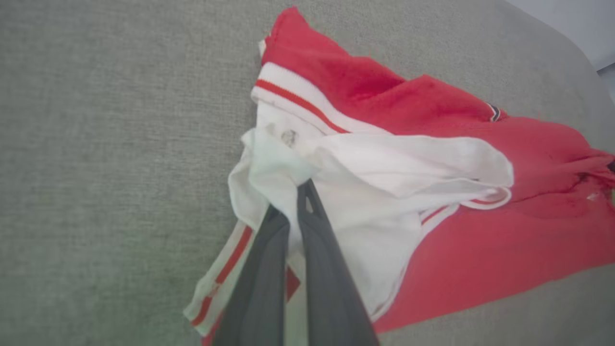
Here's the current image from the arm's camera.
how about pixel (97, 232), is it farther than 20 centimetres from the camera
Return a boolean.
false

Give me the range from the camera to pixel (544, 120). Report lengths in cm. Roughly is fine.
Roughly 25 centimetres from the viewpoint.

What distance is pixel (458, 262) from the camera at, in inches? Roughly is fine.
7 inches, roughly.

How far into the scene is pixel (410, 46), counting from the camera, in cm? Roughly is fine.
Around 21 centimetres.

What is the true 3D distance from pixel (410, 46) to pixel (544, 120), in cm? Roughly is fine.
18 centimetres

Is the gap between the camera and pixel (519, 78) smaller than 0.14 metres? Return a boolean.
false

